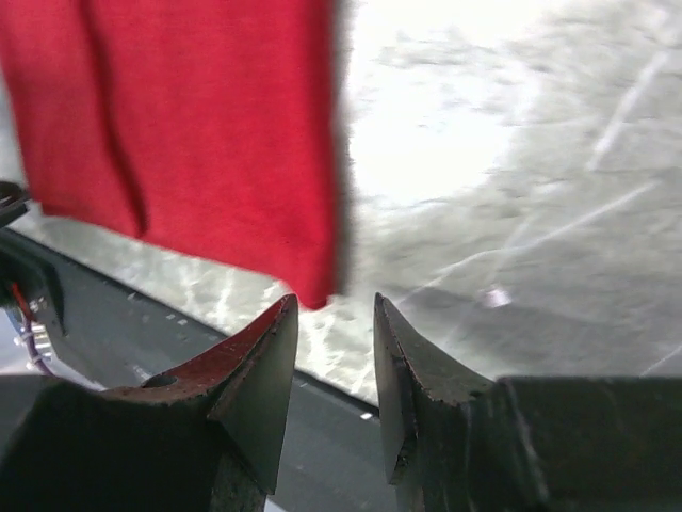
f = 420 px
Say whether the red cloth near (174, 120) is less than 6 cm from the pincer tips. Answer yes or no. no
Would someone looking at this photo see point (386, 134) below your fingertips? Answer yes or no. no
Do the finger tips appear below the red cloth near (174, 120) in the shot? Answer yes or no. yes
